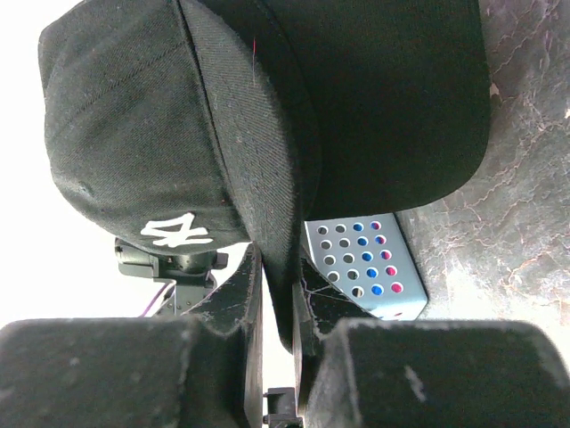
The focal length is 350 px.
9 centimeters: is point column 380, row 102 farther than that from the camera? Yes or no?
yes
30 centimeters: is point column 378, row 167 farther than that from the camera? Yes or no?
no
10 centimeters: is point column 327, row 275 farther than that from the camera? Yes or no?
yes
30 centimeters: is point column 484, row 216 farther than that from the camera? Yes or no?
no
